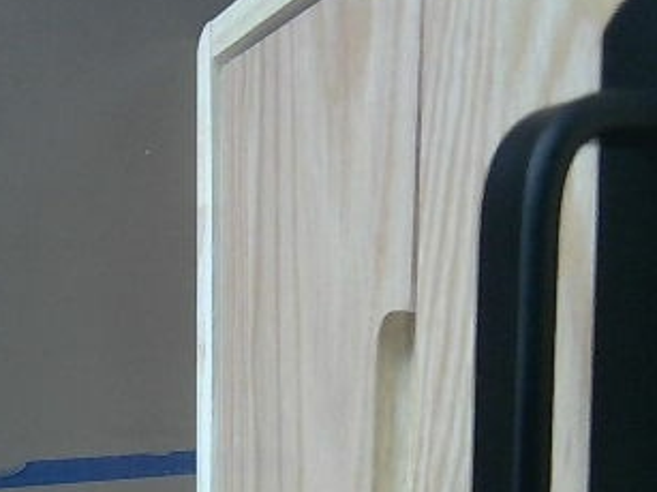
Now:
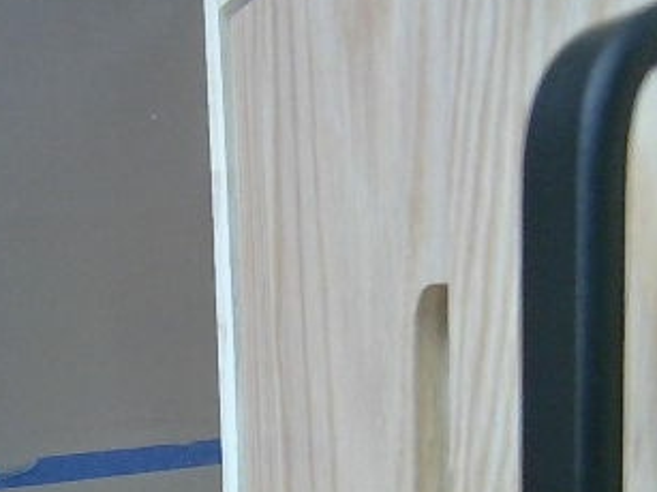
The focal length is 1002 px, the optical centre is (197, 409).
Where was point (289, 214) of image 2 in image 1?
[269, 247]
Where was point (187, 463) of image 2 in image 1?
[164, 471]
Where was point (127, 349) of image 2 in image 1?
[113, 364]
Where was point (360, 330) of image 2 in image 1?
[329, 351]
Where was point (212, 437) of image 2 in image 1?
[188, 448]
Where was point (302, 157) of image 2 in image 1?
[282, 196]
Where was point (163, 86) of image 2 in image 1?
[156, 126]
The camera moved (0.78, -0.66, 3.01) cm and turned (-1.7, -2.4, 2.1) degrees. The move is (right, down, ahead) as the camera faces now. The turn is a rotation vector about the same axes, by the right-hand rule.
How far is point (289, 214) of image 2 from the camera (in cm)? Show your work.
Match in image 1: (269, 247)
Lens distortion: small
Corrected for the turn = (269, 247) rotated by (1.7, 2.4, -2.1) degrees = (305, 212)
Shift in x = 305 - 289 = 16 px
Pixels from centre = 305 - 197 = 108 px
Depth = (focal length * move right - pixels from centre * move ahead) / shift = (1002 * 0.78 - 108 * 3.01) / 16 = (781.56 - 325.08) / 16 = 456.48 / 16 = 28.5 cm
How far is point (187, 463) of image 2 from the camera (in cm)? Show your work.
Match in image 1: (164, 471)
Lens distortion: small
Corrected for the turn = (164, 471) rotated by (1.7, 2.4, -2.1) degrees = (208, 442)
Shift in x = 208 - 187 = 21 px
Pixels from centre = 208 - 197 = 11 px
Depth = (focal length * move right - pixels from centre * move ahead) / shift = (1002 * 0.78 - 11 * 3.01) / 21 = (781.56 - 33.11) / 21 = 748.45 / 21 = 35.6 cm
